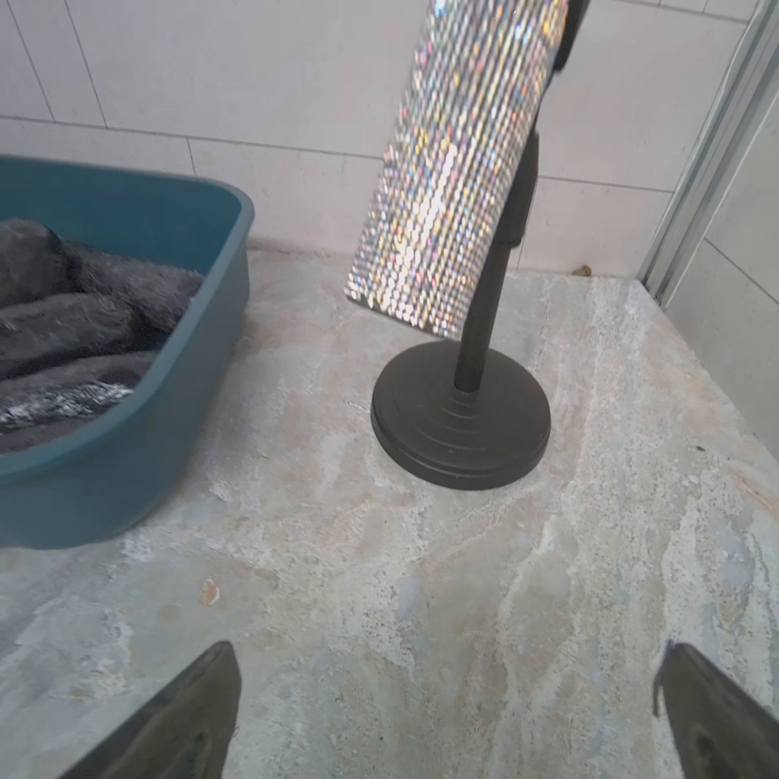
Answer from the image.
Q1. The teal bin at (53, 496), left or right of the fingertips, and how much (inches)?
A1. 5.5 in left

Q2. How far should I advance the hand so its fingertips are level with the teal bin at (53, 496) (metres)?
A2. 0.062 m

